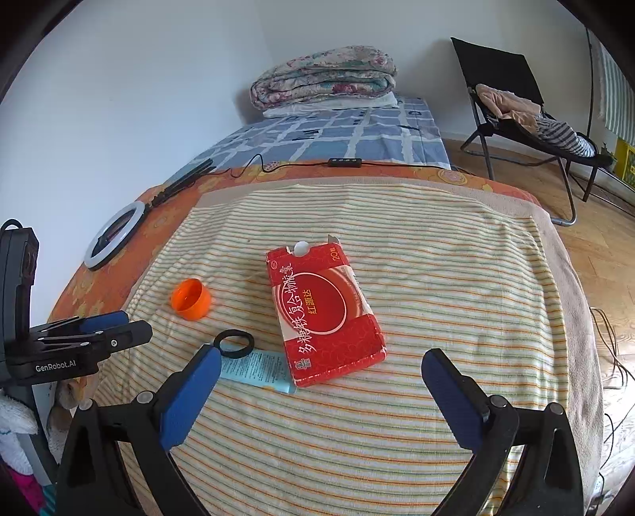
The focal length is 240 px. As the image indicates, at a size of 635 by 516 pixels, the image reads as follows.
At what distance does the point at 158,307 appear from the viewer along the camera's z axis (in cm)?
27.3

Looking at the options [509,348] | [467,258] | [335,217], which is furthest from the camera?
[335,217]

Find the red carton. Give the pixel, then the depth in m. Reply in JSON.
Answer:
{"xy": [324, 312], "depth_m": 0.207}

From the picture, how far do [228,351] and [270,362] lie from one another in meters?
0.04

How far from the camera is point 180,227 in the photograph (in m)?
0.39

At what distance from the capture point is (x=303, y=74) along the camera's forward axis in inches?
34.00

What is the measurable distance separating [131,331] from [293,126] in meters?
0.95

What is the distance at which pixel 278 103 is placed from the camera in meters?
1.00

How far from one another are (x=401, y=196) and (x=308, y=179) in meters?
0.16

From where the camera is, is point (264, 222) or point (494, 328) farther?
point (264, 222)

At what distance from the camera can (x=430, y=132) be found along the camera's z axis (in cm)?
59.9

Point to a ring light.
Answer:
[115, 240]

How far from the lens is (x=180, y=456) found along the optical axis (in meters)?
0.15

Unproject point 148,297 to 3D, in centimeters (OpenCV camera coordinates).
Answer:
(-24.8, 3.1, 29.0)

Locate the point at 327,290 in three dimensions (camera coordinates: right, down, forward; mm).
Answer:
(7, 14, 220)

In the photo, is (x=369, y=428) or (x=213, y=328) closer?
(x=369, y=428)

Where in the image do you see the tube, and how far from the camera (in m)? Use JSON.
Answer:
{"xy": [258, 369], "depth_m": 0.197}

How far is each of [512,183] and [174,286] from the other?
1421 mm

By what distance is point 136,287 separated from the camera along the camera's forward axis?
31.7cm

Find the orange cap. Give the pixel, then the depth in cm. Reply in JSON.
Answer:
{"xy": [191, 299], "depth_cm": 26.1}

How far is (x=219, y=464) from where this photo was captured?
5.83 inches
